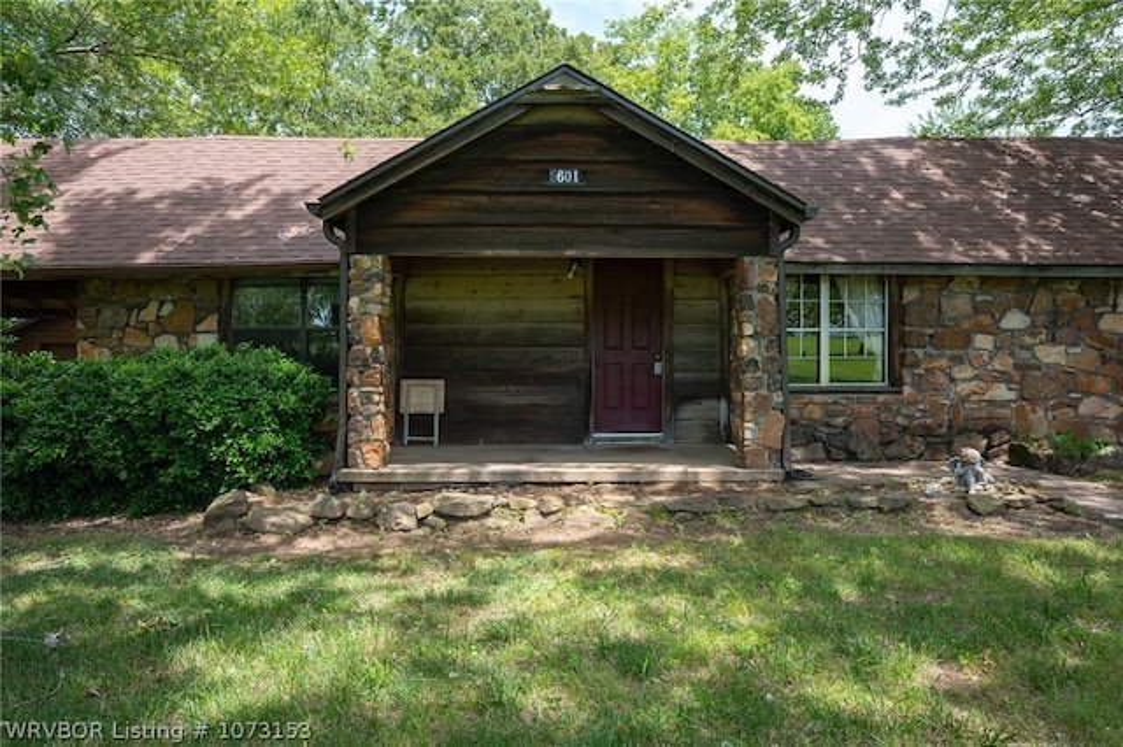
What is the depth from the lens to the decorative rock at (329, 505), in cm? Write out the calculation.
Edge pixels: (309, 506), (346, 506)
Physical size parallel to the image plane ≈ 33.8 cm
Size in pixels = 346 - 309 = 37 px
Focal length ≈ 710 px
Distance = focal length × physical size / size in pixels = 710 × 33.8 / 37 = 648.6 cm
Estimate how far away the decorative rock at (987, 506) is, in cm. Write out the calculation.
Edge pixels: (966, 505), (1004, 503)
Physical size parallel to the image plane ≈ 34.5 cm
Size in pixels = √((1004 - 966)² + (505 - 503)²) = 38 px
Distance = focal length × physical size / size in pixels = 710 × 34.5 / 38 = 644.6 cm
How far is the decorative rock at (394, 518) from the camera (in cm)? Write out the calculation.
Edge pixels: (375, 517), (417, 517)
Physical size parallel to the image plane ≈ 37.1 cm
Size in pixels = 417 - 375 = 42 px
Distance = focal length × physical size / size in pixels = 710 × 37.1 / 42 = 627.2 cm
